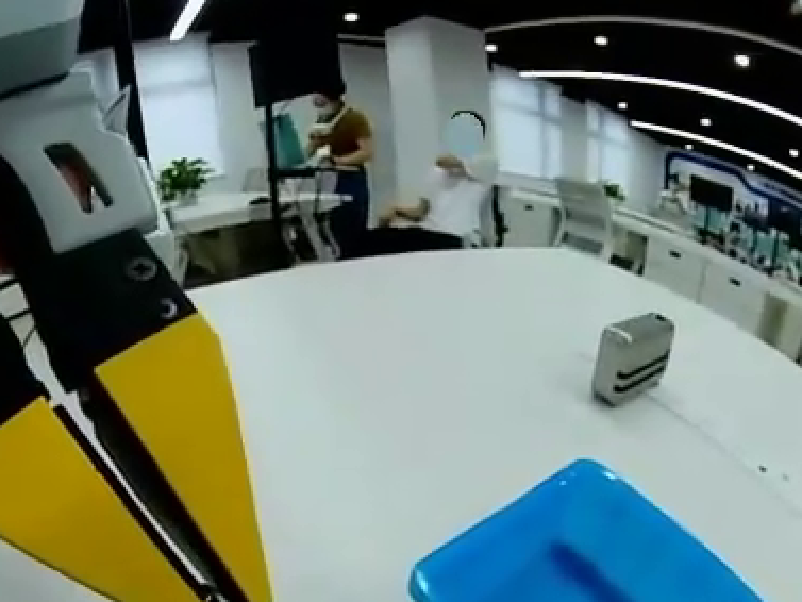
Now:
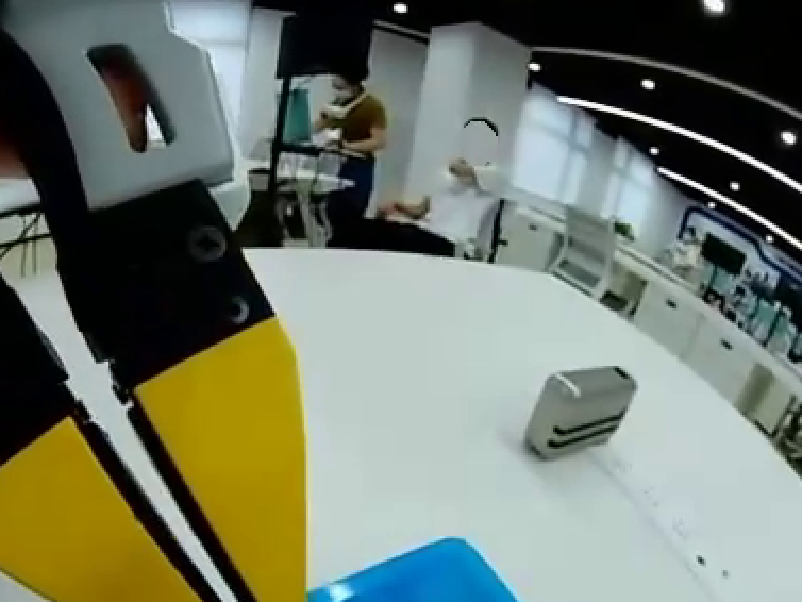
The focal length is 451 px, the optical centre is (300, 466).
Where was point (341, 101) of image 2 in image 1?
[324, 118]
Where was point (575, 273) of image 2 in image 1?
[579, 243]
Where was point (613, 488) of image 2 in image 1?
[677, 421]
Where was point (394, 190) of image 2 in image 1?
[390, 197]
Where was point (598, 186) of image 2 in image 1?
[578, 152]
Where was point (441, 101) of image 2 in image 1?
[410, 100]
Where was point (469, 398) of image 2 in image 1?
[533, 366]
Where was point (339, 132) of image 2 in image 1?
[328, 149]
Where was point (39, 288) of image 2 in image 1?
hidden
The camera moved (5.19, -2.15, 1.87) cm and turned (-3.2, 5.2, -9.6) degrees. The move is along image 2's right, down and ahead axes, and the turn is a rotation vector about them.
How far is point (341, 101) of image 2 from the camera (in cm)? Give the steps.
Match in image 1: (324, 118)
Lens distortion: too large to triangulate
Estimated depth ≈ 180.9 cm
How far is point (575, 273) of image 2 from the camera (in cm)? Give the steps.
Match in image 1: (579, 243)
Lens distortion: too large to triangulate
Estimated depth ≈ 233.0 cm
